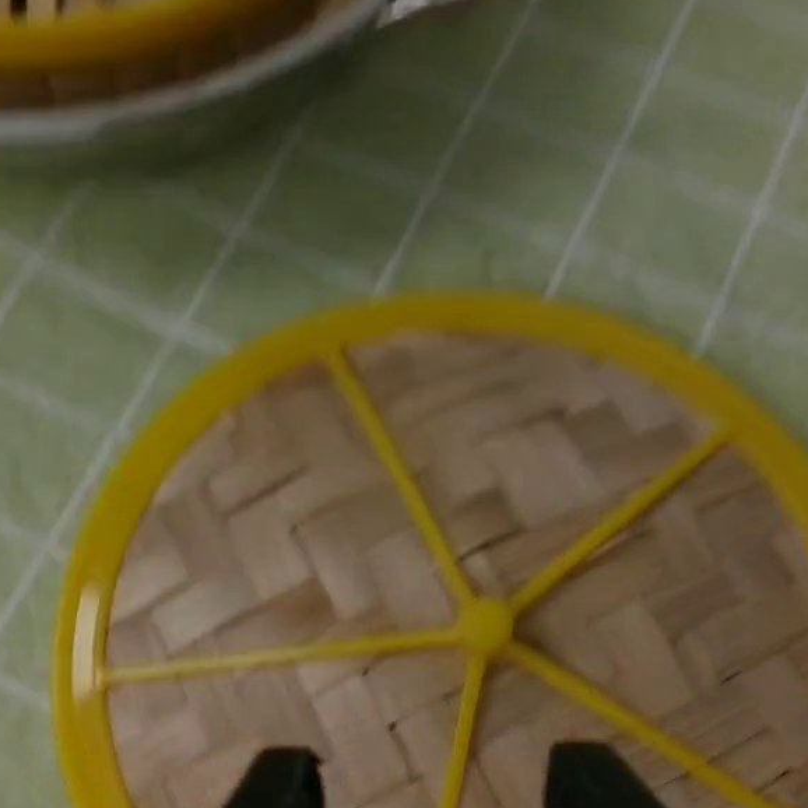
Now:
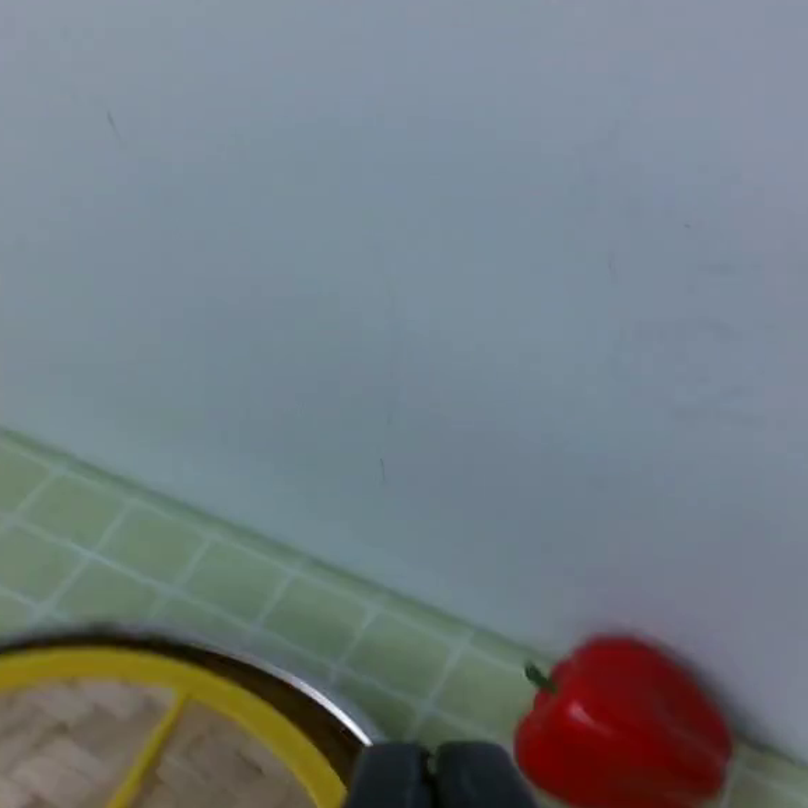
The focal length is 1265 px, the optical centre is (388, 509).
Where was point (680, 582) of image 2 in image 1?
out of view
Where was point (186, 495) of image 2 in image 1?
out of view
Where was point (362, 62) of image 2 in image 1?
out of view
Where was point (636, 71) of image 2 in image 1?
out of view
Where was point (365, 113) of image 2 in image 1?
out of view
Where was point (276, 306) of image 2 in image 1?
out of view
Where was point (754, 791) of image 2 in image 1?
out of view
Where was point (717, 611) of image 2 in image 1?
out of view
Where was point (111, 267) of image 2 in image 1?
out of view
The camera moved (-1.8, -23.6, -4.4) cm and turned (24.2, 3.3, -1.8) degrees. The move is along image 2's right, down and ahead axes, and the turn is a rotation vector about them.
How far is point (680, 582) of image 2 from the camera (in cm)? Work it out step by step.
Match in image 1: out of view, so can't triangulate
Estimated depth ≈ 53.5 cm
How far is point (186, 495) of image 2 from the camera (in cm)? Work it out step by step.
Match in image 1: out of view, so can't triangulate
Estimated depth ≈ 65.9 cm
